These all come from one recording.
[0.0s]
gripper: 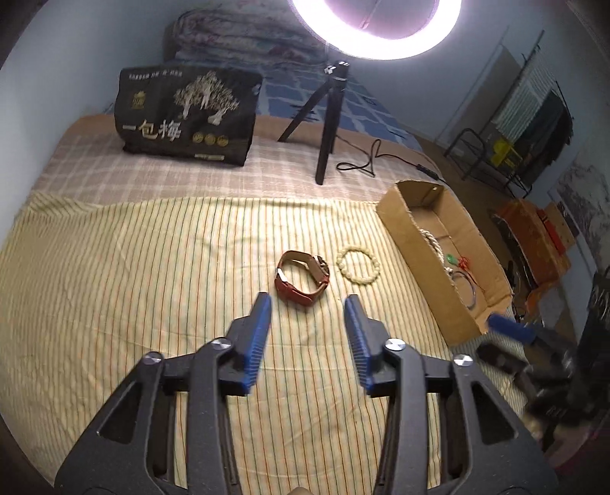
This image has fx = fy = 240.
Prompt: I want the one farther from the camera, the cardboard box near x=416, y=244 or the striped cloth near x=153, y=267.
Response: The cardboard box is further away.

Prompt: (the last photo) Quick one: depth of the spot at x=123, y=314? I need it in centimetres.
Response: Its depth is about 17.2 cm.

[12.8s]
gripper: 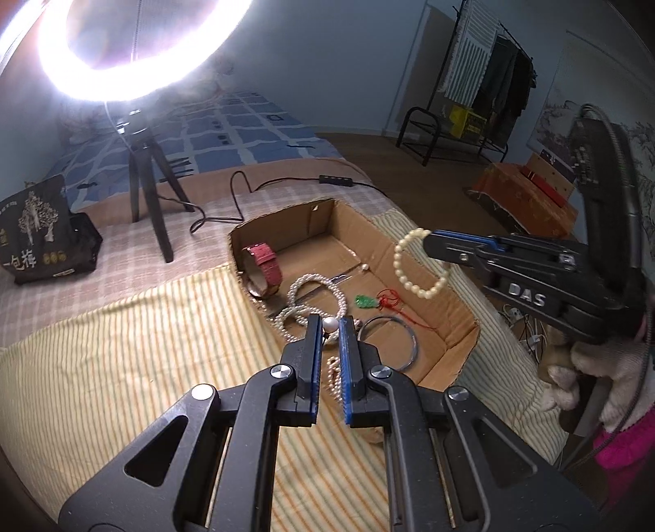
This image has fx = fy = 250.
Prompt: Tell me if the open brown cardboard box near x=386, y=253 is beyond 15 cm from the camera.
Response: yes

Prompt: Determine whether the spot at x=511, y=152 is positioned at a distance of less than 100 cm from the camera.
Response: no

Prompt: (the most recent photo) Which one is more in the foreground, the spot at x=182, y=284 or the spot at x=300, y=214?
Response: The spot at x=182, y=284, it seems.

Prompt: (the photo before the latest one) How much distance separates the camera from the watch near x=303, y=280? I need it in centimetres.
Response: About 26.4 cm.

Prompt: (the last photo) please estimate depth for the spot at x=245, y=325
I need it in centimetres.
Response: Roughly 25.3 cm.

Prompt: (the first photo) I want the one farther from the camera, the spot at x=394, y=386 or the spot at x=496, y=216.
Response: Probably the spot at x=496, y=216.

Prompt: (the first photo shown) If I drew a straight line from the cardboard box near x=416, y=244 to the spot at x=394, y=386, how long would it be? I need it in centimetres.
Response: The distance is about 26.4 cm.

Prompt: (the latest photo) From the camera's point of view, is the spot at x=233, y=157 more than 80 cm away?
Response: no

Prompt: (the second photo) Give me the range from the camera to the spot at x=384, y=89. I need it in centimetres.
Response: Maybe 161.5 cm.

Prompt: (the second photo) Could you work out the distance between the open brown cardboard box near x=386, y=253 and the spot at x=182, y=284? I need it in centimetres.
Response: The distance is about 25.3 cm.

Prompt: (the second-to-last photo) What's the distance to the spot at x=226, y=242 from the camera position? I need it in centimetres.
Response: Close to 26.0 cm.

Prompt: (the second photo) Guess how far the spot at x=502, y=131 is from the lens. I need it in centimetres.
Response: That's 174.3 cm.

